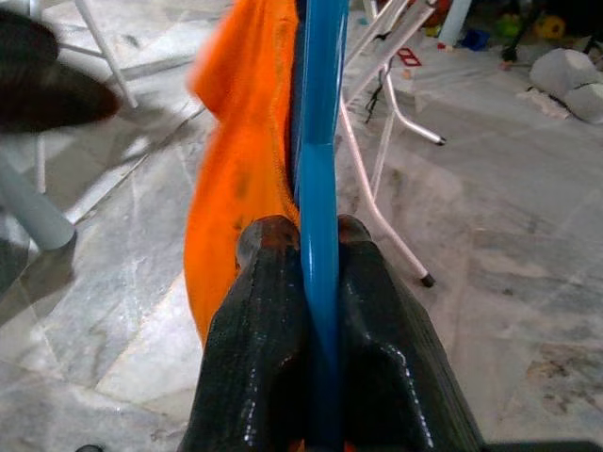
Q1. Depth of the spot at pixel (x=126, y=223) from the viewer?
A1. 94.7cm

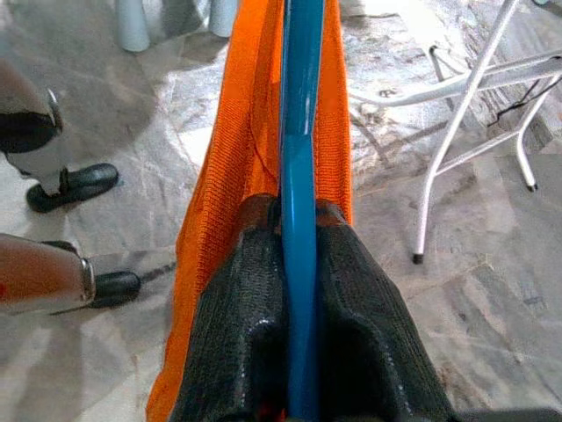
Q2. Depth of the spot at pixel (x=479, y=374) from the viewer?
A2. 92.5cm

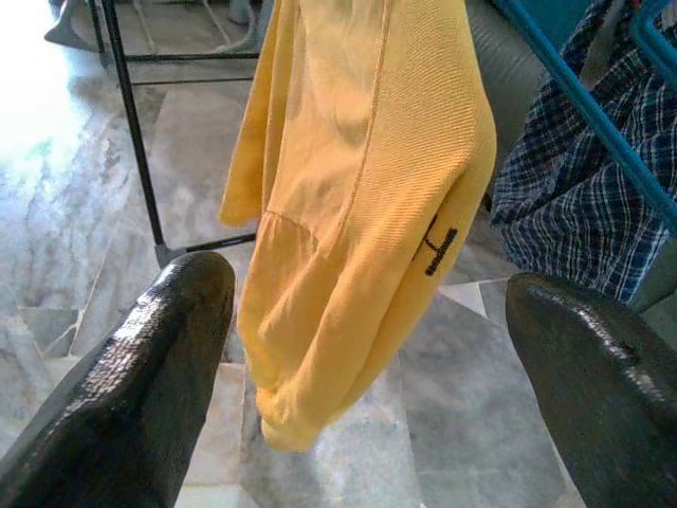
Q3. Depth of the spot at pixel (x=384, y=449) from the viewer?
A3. 78.1cm

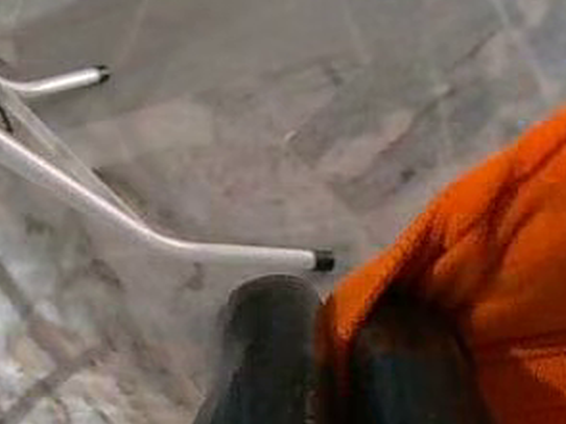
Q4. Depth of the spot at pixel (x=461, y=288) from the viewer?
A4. 8.4cm

